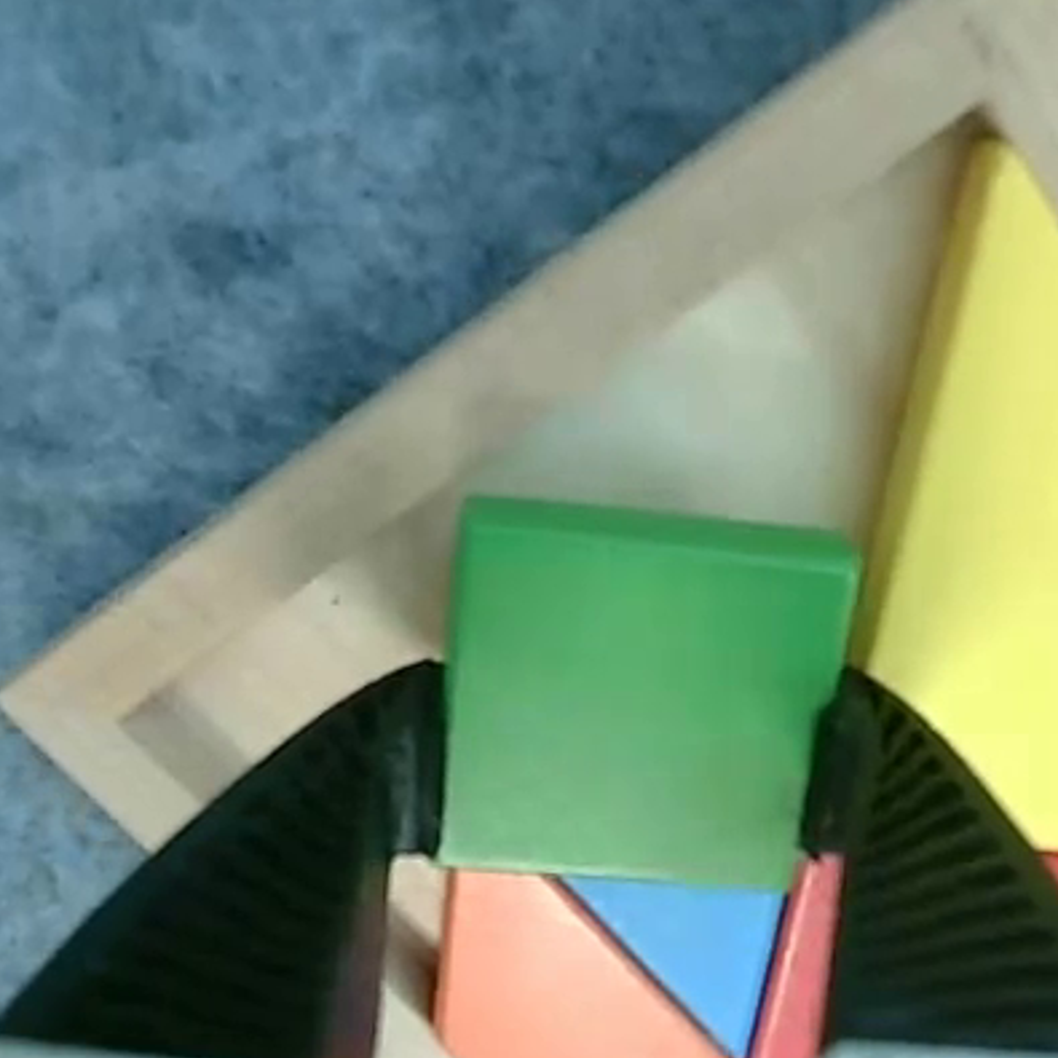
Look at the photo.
### Which way, up or down in the image, would the green square have to slide to end up at the wooden tray located at column 585, row 317? Answer in JSON.
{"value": "up"}

### Does the green square stay within the width that fits between gripper fingers opened to 52 mm? Answer in JSON.
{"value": true}

